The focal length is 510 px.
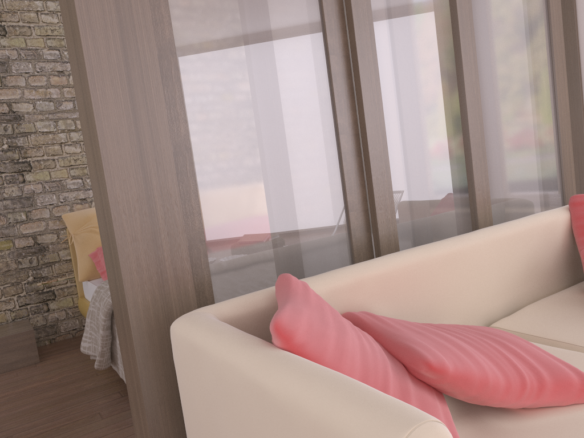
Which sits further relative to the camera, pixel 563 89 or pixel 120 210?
pixel 563 89

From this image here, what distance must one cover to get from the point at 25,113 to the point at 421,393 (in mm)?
3722

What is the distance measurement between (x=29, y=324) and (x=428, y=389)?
3294 millimetres

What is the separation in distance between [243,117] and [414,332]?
2.96 ft

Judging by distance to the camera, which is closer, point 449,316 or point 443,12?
point 449,316

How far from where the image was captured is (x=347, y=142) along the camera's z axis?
6.40 ft

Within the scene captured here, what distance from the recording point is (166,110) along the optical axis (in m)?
1.57

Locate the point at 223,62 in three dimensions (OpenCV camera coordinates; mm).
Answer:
(-229, -521, 1683)

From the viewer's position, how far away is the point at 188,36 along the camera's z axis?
5.31ft

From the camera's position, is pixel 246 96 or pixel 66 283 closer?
pixel 246 96

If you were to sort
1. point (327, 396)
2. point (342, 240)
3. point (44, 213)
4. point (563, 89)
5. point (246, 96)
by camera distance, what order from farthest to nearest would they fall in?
point (44, 213)
point (563, 89)
point (342, 240)
point (246, 96)
point (327, 396)

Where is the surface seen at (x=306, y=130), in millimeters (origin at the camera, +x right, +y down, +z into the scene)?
(54, -325, 1865)

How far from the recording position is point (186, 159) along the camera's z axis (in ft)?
5.27

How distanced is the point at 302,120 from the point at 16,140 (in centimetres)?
284

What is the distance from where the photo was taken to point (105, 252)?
1535 millimetres

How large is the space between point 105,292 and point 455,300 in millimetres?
1920

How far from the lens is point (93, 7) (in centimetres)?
135

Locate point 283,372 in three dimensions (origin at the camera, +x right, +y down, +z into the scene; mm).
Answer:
(-15, 258, 850)

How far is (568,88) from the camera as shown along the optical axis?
3.61 meters

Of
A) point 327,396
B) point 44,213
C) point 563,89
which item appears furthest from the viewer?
point 44,213

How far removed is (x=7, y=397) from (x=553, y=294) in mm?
2937

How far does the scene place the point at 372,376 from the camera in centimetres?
103

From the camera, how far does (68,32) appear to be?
1.45 m
